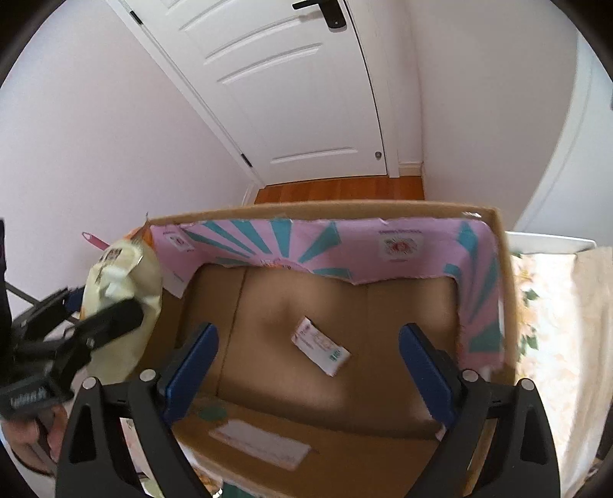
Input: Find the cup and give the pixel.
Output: I don't see the cup anywhere in the frame.
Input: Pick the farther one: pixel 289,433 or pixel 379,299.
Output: pixel 379,299
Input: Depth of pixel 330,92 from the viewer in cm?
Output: ~77.1 cm
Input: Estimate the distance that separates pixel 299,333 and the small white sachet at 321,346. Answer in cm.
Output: ~2.5 cm
